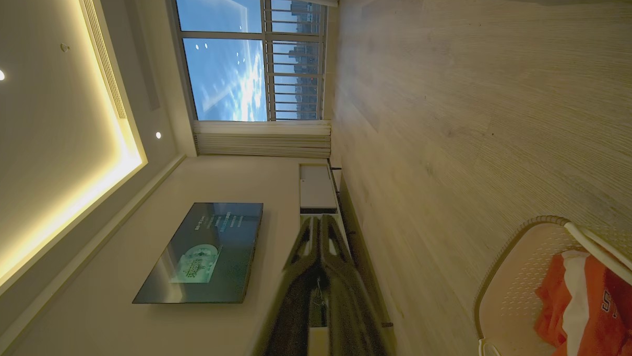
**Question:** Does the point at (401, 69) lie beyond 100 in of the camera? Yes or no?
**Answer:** No

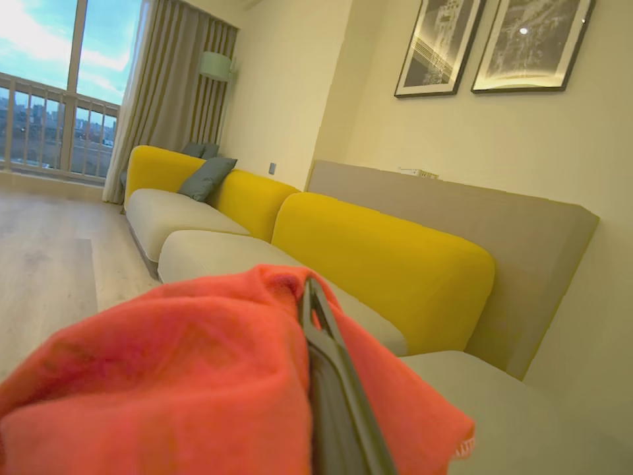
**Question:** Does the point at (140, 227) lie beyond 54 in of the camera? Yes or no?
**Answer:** Yes

